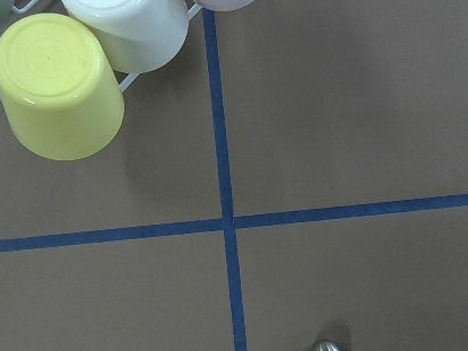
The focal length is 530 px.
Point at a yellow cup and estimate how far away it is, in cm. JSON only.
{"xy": [61, 97], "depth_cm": 28.3}
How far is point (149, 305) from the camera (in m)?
0.423
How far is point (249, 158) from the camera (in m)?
0.432
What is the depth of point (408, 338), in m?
0.419
